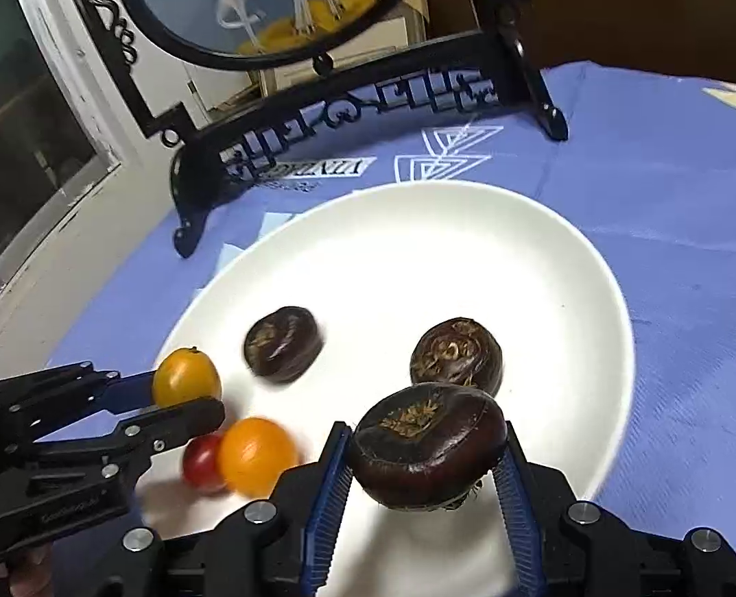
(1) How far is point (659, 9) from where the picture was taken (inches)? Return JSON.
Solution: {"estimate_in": 24.3}
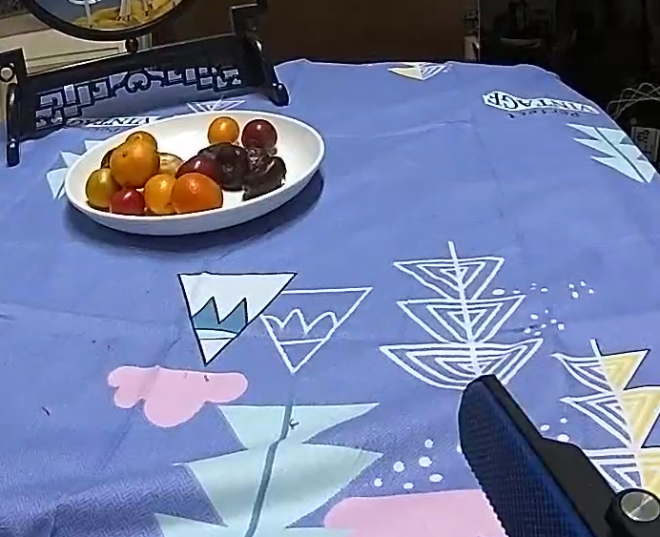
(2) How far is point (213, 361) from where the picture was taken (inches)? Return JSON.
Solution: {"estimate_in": 14.3}
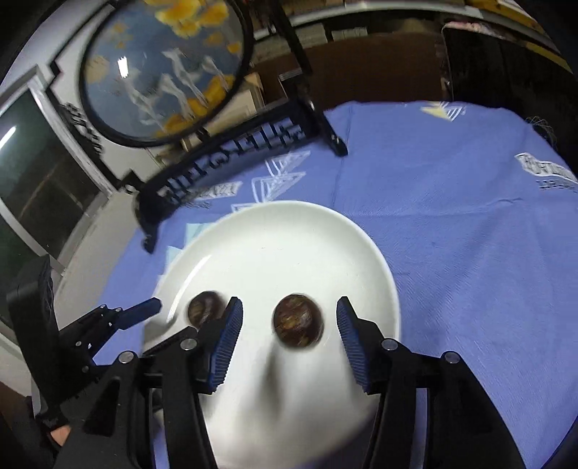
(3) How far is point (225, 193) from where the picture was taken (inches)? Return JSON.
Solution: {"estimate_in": 14.3}
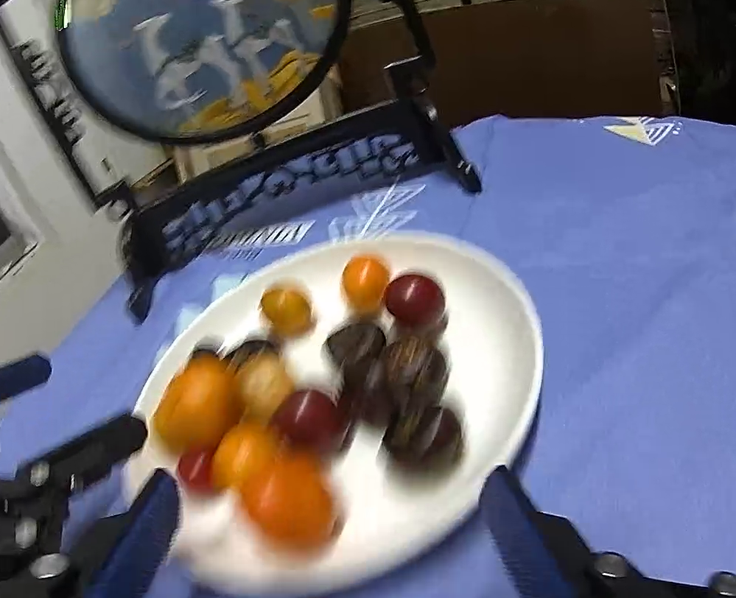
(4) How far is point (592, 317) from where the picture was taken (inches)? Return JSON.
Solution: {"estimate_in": 10.4}
